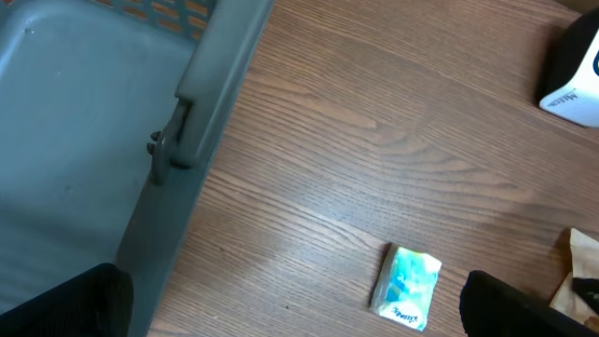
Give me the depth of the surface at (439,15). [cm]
43.6 cm

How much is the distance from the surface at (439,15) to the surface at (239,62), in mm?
362 mm

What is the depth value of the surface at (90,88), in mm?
367 mm

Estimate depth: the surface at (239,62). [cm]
17.1 cm

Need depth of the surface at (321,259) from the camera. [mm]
380 mm

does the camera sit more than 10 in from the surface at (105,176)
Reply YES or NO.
YES

